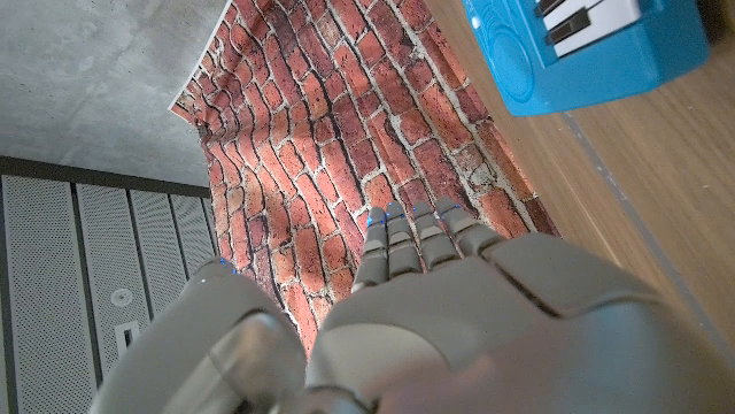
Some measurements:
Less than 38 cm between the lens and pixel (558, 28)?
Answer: yes
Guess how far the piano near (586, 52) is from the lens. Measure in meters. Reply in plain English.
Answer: The camera sees the piano near (586, 52) at a depth of 0.155 m.
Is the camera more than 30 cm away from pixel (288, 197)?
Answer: yes
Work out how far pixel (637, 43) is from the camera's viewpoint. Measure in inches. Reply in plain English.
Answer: The distance between the lens and pixel (637, 43) is 5.1 in.
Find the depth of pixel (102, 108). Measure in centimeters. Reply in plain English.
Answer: From the lens, pixel (102, 108) is about 101.8 cm away.
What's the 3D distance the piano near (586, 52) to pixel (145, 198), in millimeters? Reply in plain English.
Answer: Pixel (145, 198) lies at a distance from the piano near (586, 52) of about 1773 mm.
